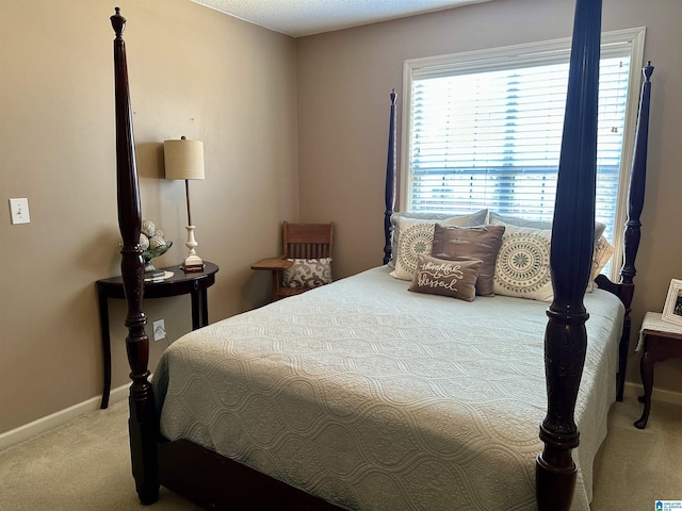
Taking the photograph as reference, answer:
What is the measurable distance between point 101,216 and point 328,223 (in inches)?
68.8

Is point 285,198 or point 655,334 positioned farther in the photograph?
point 285,198

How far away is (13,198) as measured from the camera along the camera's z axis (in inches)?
86.2

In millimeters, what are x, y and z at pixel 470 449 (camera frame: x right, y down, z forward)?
(326, 490, 1168)

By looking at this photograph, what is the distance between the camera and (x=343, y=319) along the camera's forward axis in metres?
2.04

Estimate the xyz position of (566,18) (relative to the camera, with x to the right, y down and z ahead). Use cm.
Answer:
(134, -141, 275)

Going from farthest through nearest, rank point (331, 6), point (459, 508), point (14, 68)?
point (331, 6) > point (14, 68) > point (459, 508)

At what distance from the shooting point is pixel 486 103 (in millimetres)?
3115

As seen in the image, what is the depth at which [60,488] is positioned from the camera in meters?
1.97

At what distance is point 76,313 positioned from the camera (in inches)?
98.0

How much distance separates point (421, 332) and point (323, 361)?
50 centimetres

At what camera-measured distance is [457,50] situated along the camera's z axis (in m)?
3.12

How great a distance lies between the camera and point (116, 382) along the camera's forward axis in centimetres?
273

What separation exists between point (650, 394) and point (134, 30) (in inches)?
134

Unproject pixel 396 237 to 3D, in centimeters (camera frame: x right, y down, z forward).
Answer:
(37, -12, 308)

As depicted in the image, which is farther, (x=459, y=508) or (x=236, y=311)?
(x=236, y=311)

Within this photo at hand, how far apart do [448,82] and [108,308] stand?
103 inches

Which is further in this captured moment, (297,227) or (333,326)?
(297,227)

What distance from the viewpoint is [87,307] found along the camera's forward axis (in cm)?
254

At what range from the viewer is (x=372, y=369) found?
1.49 meters

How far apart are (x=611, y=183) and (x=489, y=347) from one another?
1.70 metres

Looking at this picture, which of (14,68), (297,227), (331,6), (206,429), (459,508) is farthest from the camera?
(297,227)

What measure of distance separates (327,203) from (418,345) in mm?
2241
